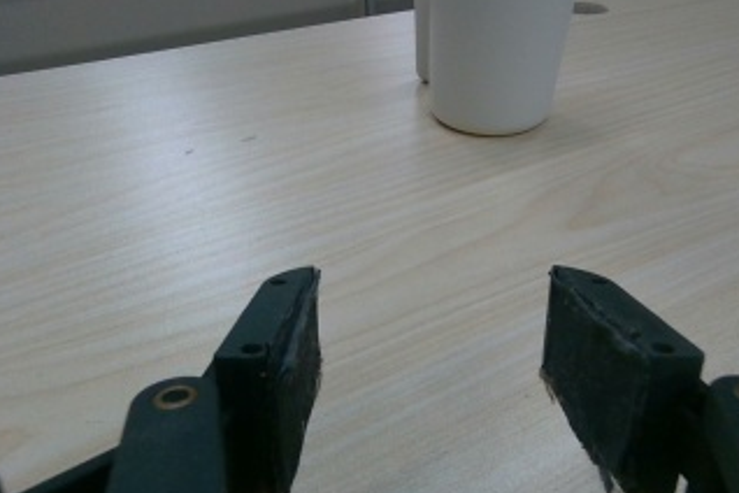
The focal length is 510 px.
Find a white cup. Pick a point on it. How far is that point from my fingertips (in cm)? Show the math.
Where the fingertips would meet: at (436, 301), depth ≈ 11.4 cm
White cup: at (500, 29), depth ≈ 23.5 cm
Ahead = object depth − fingertip depth = 23.5 − 11.4 = 12.1 cm
Right of the fingertips ≈ 4.1 cm
Down from the fingertips ≈ -11.9 cm
Total distance = √(ahead² + right² + down²) = √(12.1² + 4.1² + (-11.9)²) = 17.5 cm
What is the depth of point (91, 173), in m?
0.249
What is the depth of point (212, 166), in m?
0.255
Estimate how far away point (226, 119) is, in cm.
30.0
